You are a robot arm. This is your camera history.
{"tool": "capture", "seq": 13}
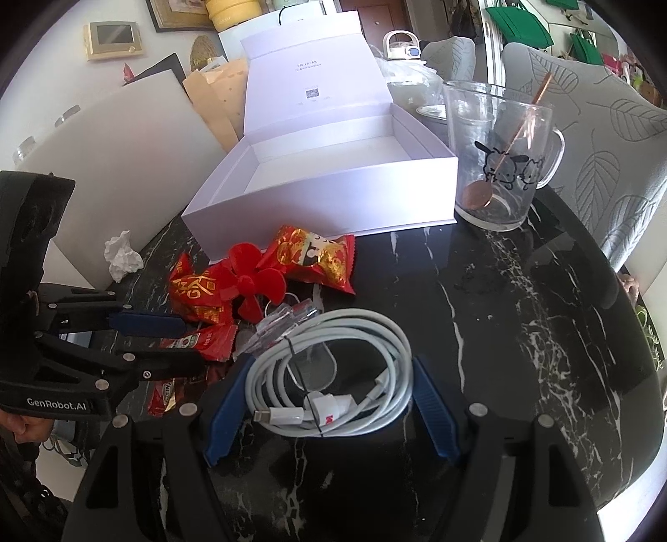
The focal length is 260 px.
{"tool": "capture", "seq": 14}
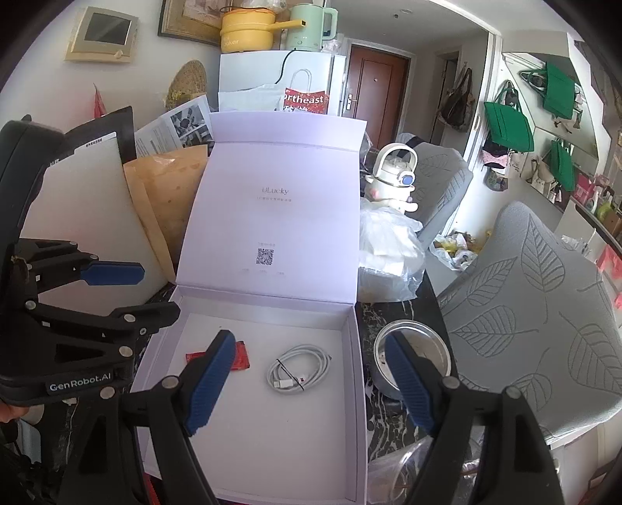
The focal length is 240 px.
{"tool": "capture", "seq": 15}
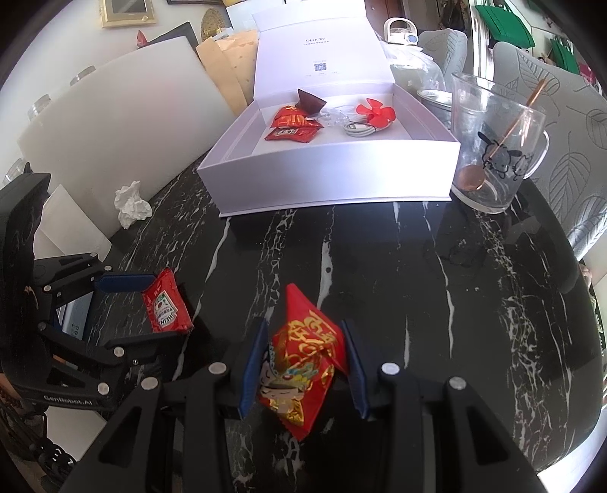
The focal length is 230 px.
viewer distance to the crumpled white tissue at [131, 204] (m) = 0.26
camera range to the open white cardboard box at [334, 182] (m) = 0.18
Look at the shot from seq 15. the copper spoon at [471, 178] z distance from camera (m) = 0.15
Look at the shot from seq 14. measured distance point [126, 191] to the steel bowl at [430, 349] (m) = 0.46
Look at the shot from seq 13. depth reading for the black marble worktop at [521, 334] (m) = 0.12
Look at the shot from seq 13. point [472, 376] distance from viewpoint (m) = 0.12
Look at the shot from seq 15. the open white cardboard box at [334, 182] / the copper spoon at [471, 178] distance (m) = 0.12
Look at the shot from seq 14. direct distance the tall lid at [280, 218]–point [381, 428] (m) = 0.28
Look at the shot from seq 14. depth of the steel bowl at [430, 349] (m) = 0.26
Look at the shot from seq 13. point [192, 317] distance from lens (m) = 0.18
